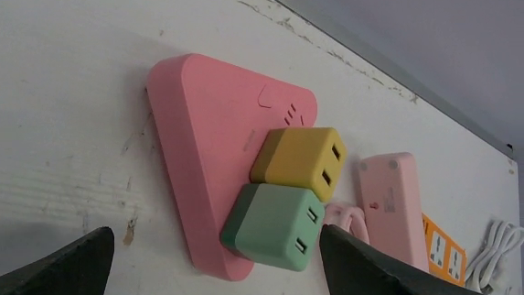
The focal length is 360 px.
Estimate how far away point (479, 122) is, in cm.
58.7
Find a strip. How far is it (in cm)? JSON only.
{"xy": [389, 202], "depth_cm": 31.6}
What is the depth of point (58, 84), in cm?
18.6
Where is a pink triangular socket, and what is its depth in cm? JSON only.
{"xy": [204, 160], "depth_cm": 19.0}
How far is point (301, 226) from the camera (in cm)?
18.0
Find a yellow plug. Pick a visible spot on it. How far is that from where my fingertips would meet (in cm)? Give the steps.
Where the fingertips would meet: pixel (217, 231), depth: about 14.8 cm
Yellow plug: pixel (297, 158), depth: about 20.1 cm
Forward = object depth - fingertip depth = 20.1 - 14.8 = 5.3 cm
Right of the fingertips: about 4.2 cm
Down from the fingertips: about -3.2 cm
Distance = sqrt(forward^2 + right^2 + down^2) = sqrt(5.3^2 + 4.2^2 + (-3.2)^2) = 7.5 cm
